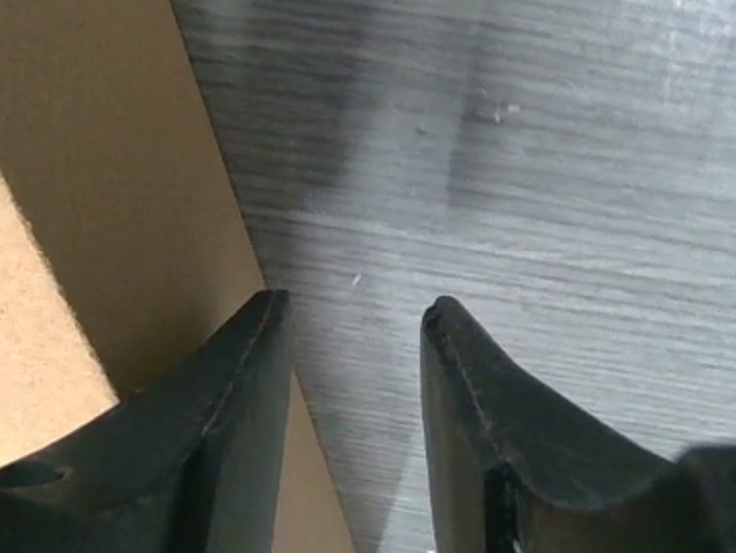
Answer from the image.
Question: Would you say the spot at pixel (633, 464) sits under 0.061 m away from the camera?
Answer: no

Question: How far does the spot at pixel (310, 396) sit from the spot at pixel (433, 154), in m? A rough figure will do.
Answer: Roughly 0.07 m.

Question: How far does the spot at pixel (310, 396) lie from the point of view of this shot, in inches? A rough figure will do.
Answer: I'd say 8 in.

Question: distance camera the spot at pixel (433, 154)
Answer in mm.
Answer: Approximately 156 mm.

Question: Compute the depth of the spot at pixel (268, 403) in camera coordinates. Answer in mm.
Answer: About 118 mm.

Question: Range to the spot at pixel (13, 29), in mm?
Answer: It's roughly 105 mm from the lens.

